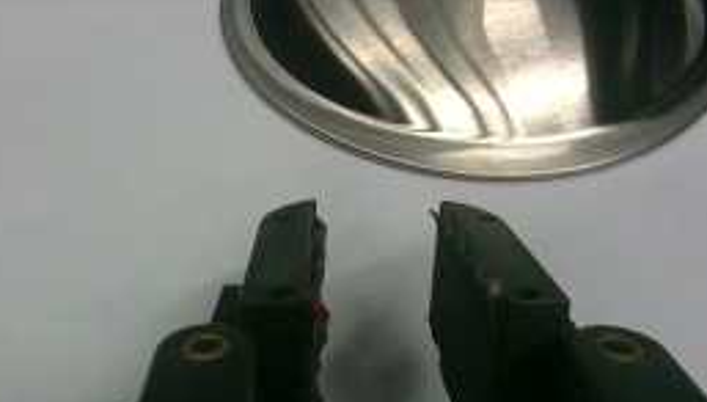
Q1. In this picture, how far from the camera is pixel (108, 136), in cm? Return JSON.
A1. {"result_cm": 15.0}

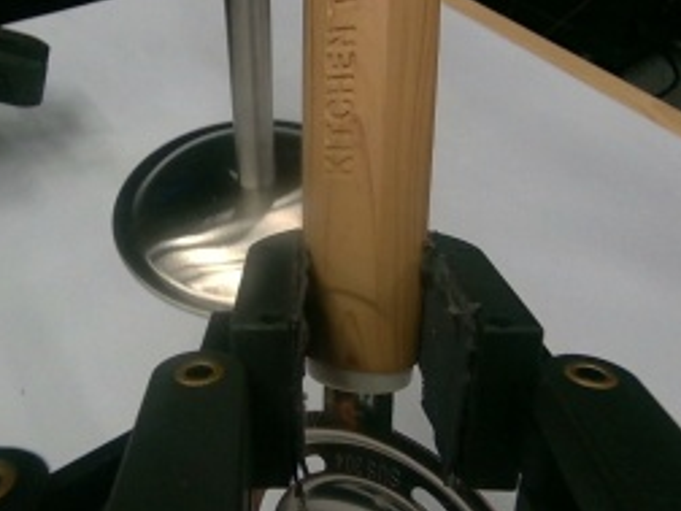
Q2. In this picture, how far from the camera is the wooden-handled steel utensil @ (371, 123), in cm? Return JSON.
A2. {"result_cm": 9.2}

